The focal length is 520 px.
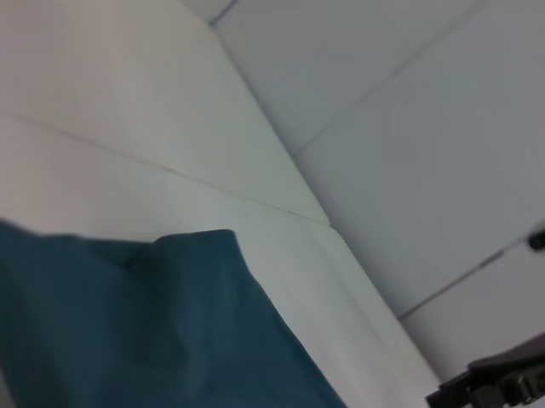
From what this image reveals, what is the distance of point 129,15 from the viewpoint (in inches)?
31.09

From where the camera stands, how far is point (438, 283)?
0.897 meters

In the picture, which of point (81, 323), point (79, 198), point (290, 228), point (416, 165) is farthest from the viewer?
point (416, 165)

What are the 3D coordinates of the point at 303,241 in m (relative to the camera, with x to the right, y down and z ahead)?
(0.055, 0.052, 0.777)

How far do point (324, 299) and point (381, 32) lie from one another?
0.585m

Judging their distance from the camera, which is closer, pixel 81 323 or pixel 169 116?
pixel 81 323

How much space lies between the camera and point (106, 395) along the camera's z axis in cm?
26.9

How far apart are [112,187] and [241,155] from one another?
1.204ft

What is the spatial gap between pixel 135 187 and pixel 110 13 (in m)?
0.362

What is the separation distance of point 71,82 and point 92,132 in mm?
68

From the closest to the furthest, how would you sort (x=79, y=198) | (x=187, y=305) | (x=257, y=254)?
(x=187, y=305) < (x=79, y=198) < (x=257, y=254)

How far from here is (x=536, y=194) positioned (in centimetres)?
83.0

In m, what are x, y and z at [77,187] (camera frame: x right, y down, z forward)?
(-0.151, -0.016, 0.416)

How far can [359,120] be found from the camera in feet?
3.320

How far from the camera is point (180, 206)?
0.534 metres

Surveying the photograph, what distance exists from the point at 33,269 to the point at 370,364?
48.7 centimetres

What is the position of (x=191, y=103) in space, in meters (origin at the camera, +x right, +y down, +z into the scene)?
(-0.113, -0.155, 0.771)

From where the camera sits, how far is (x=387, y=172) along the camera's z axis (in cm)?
96.9

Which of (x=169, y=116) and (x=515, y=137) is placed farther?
(x=515, y=137)

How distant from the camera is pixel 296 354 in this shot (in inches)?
19.05

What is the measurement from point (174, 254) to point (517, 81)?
2.432ft

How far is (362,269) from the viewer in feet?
3.067

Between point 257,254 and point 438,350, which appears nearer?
point 257,254
